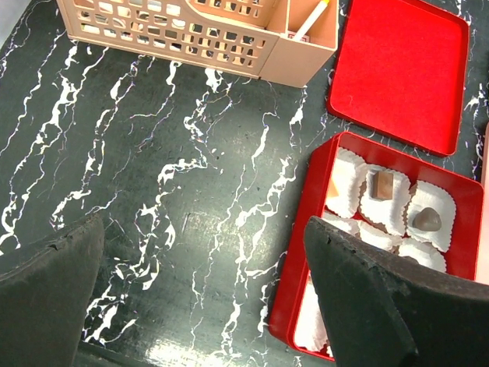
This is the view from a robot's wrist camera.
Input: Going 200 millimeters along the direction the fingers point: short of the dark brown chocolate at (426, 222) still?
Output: No.
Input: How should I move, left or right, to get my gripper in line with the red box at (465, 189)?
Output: right
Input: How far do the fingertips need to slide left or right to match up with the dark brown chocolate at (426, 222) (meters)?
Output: 0.280 right
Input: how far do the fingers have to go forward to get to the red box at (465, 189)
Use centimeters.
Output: 18.1
